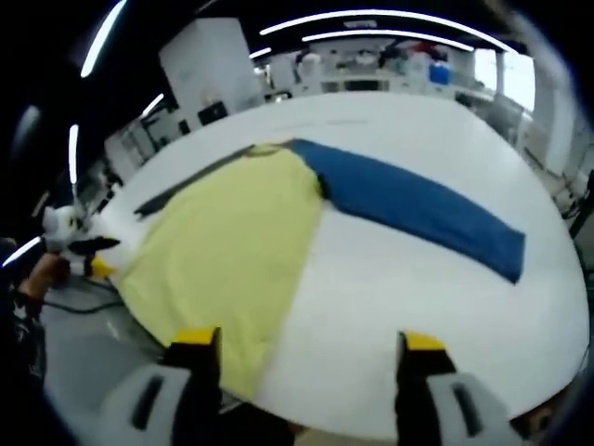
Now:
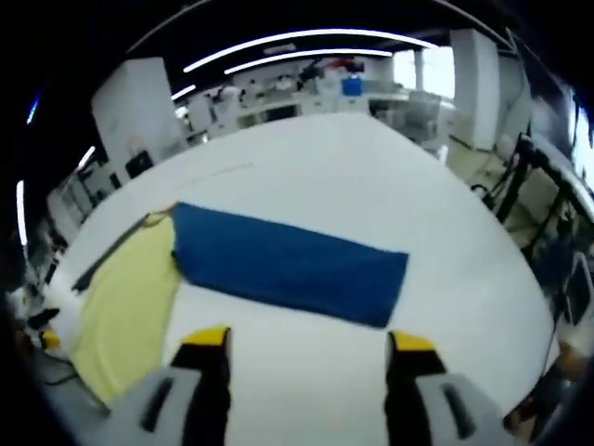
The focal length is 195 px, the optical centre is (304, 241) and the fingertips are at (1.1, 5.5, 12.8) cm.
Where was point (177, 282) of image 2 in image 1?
[320, 208]
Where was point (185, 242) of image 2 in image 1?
[320, 171]
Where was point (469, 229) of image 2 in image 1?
[551, 231]
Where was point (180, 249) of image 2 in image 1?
[318, 176]
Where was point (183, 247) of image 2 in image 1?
[320, 175]
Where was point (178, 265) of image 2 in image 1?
[323, 190]
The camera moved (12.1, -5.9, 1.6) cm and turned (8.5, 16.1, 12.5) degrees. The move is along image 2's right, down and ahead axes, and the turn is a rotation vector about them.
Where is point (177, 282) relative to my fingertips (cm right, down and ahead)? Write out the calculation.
Same point in image 1: (320, 208)
Lens distortion: too large to triangulate
Estimated depth ~ 21.9 cm
Right of the camera ~ -17.2 cm
Down from the camera ~ 5.6 cm
Offset = (right, down, depth) - fingertips = (-17.2, 5.6, 21.9) - (1.1, 5.5, 12.8) = (-18.3, 0.1, 9.1) cm
Between the fingers? no
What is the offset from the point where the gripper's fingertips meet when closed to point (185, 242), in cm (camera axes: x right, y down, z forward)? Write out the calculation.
Same point in image 1: (320, 171)
Lens distortion: too large to triangulate
Estimated depth ~ 27.1 cm
Right of the camera ~ -19.2 cm
Down from the camera ~ 0.3 cm
Offset = (right, down, depth) - fingertips = (-19.2, 0.3, 27.1) - (1.1, 5.5, 12.8) = (-20.3, -5.2, 14.3) cm
Between the fingers? no
